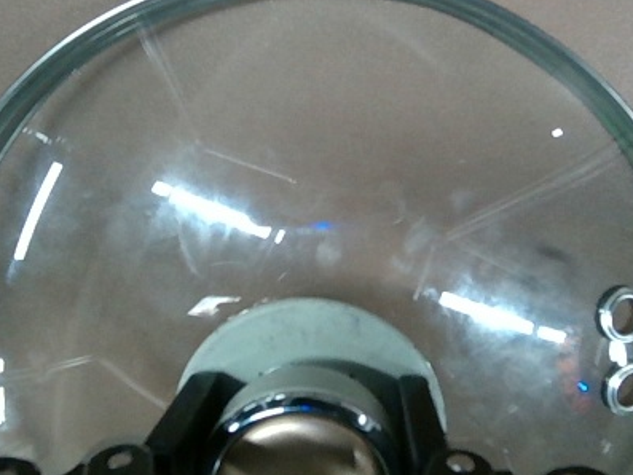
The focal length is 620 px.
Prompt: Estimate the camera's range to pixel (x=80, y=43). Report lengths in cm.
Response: 17cm

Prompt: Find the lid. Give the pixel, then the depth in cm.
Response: (x=311, y=157), 18cm

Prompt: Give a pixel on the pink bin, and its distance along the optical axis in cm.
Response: No pink bin in view, so I can't say.

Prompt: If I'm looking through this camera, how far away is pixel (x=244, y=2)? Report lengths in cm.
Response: 17cm

